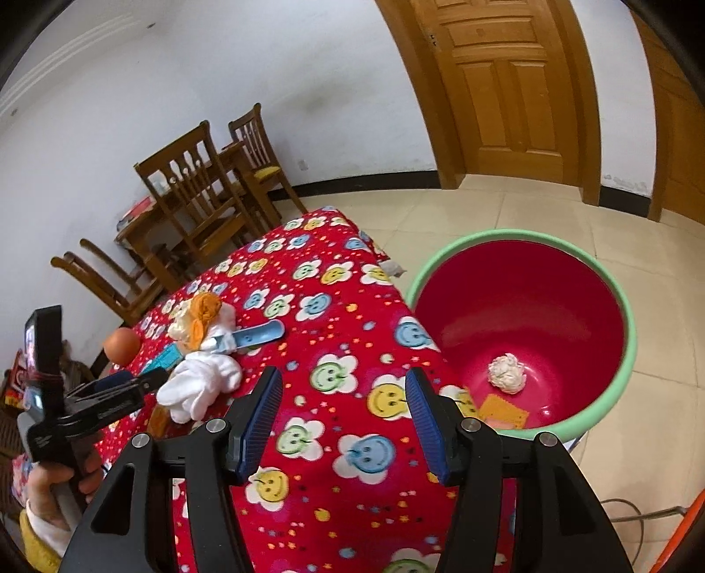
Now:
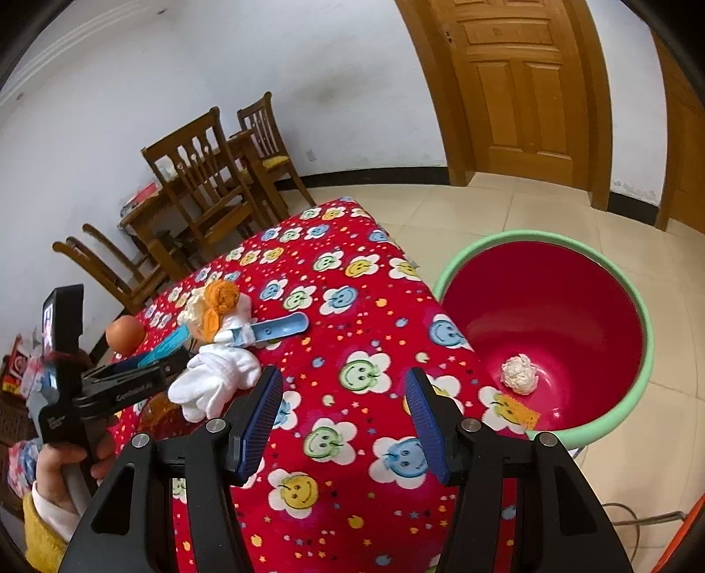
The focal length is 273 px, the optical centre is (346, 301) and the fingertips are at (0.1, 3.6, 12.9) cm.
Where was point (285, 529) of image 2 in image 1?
[259, 521]
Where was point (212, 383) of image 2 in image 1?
[195, 387]
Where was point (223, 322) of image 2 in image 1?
[208, 331]
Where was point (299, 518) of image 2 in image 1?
[272, 510]
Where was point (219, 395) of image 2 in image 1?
[202, 398]
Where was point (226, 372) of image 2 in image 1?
[208, 376]
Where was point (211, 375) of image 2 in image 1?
[195, 379]
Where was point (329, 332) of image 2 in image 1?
[303, 337]
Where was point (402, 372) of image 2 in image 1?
[368, 372]
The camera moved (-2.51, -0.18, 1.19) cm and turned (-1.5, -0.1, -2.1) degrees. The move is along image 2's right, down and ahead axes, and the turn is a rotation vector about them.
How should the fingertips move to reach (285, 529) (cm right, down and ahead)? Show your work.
Match in image 1: (259, 521)
Lens distortion: too large to triangulate
Depth ≈ 12.6 cm
Right of the camera ≈ -3.9 cm
Down from the camera ≈ 14.6 cm
From the fingertips = (right, down, depth) - fingertips = (-3.9, 14.6, 12.6) - (0.1, 3.6, 12.9) = (-4.0, 11.0, -0.3) cm
Between the fingers? no
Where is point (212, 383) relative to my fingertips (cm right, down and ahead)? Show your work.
Match in image 1: (195, 387)
Lens distortion: too large to triangulate
Depth ≈ 18.7 cm
Right of the camera ≈ -10.4 cm
Down from the camera ≈ 6.4 cm
From the fingertips = (right, down, depth) - fingertips = (-10.4, 6.4, 18.7) - (0.1, 3.6, 12.9) = (-10.5, 2.8, 5.8) cm
Between the fingers? no
